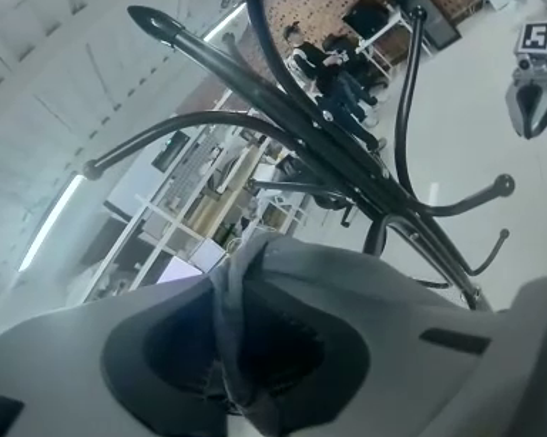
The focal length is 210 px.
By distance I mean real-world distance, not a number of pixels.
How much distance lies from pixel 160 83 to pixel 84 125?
1267mm

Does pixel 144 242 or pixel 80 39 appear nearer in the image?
pixel 80 39

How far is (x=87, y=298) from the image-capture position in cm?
196.0

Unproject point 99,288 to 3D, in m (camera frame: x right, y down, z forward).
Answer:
(-2.446, 1.176, 2.535)

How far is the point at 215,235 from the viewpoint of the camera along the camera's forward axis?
2716 mm

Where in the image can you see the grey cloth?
[247,296]

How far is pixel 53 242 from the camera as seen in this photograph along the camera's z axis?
2047mm

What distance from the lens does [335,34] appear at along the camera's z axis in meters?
2.611

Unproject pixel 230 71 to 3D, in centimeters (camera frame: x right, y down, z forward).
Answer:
(-3.4, -12.7, 15.5)

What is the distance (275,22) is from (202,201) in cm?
322.4

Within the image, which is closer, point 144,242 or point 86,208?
point 86,208

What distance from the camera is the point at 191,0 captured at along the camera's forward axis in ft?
4.928

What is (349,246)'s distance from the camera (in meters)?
2.145

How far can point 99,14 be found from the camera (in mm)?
679

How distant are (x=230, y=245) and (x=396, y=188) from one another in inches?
98.61

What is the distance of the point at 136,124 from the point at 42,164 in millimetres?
1338

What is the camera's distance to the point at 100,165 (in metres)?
0.155

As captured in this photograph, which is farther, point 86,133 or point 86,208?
point 86,208
